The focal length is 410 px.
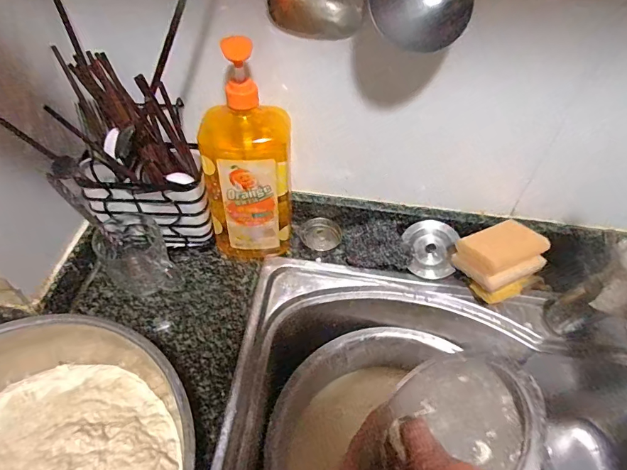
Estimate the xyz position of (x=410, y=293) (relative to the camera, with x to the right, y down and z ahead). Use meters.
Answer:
(0.133, 0.080, 0.564)

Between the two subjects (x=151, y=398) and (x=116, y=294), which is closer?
(x=151, y=398)

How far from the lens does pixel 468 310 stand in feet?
1.793

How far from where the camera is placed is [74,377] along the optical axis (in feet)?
1.370

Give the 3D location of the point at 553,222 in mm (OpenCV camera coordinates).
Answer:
(329, -17, 571)

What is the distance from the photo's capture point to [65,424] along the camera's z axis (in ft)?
1.261

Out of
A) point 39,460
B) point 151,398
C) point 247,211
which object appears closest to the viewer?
point 39,460

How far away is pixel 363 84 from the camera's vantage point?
46.7 centimetres

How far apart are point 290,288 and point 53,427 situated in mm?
292

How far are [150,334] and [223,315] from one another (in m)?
0.089

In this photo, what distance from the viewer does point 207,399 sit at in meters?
0.450

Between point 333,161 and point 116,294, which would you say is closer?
point 116,294

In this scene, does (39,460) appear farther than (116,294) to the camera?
No

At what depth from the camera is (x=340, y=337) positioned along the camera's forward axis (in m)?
0.584

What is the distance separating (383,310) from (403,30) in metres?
0.361

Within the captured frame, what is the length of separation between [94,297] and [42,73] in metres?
0.269

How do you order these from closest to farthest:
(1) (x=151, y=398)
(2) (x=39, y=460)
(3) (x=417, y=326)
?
(2) (x=39, y=460), (1) (x=151, y=398), (3) (x=417, y=326)

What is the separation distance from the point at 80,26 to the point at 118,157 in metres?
0.152

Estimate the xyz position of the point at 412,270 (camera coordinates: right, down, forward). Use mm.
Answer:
(136, 49, 564)

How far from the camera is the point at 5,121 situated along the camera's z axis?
38.0 centimetres

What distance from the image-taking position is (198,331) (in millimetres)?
497

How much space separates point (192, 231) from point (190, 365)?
16.9cm

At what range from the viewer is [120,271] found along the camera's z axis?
1.587 feet
